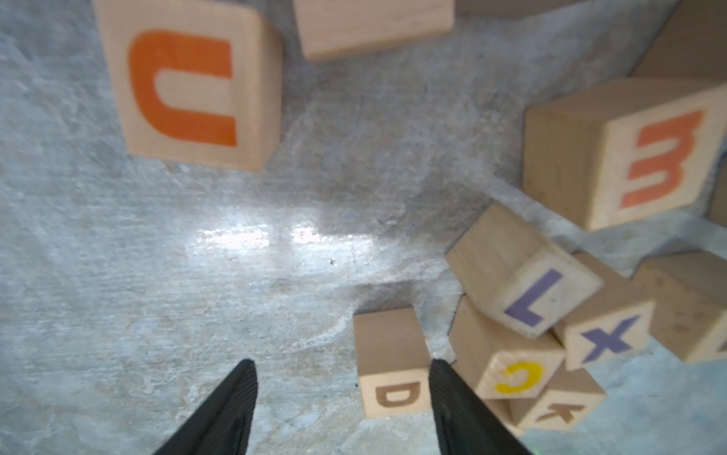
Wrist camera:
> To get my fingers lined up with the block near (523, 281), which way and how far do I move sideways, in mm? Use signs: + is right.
55
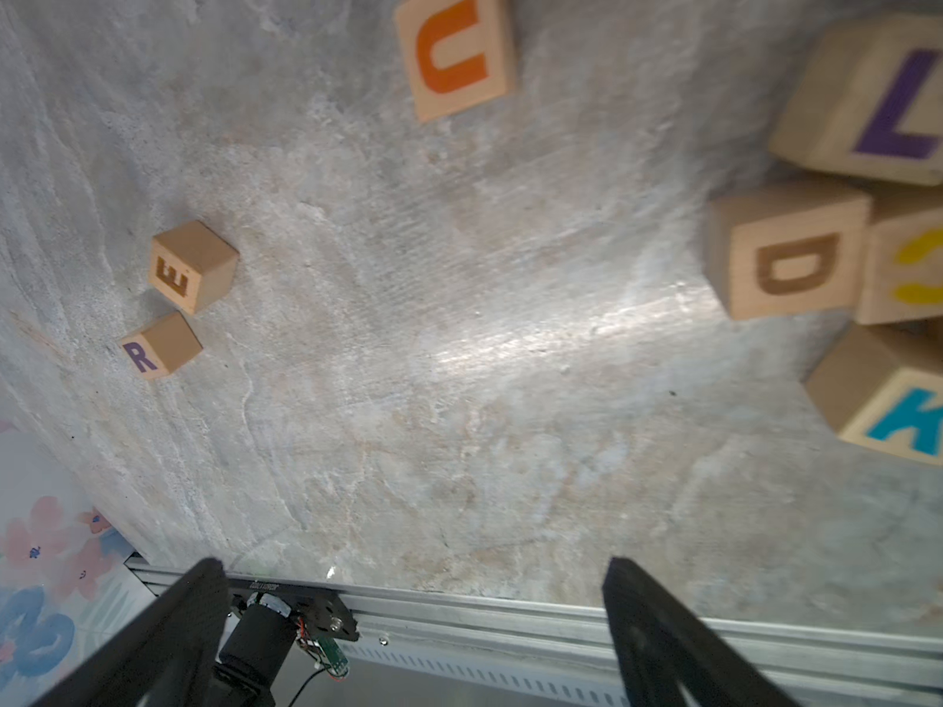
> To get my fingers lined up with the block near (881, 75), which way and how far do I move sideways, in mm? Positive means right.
105
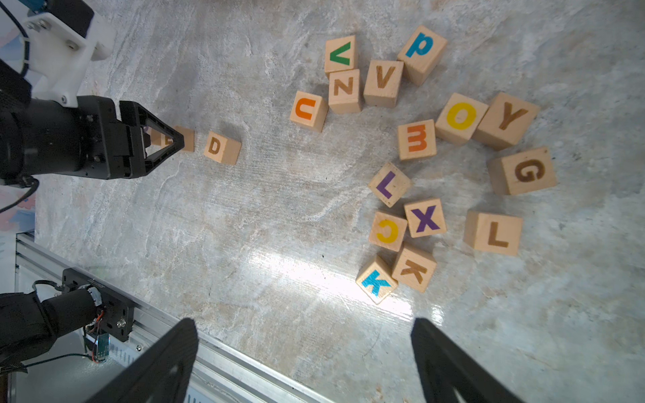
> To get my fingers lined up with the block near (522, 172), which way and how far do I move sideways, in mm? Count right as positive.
168
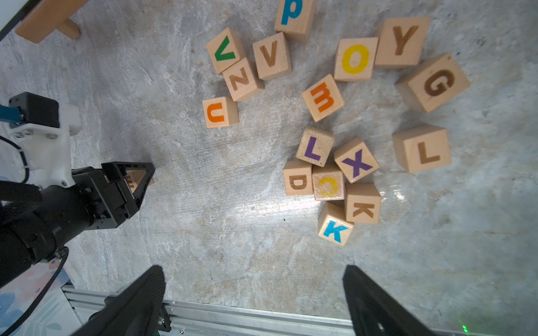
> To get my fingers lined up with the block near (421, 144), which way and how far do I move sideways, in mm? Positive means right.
139
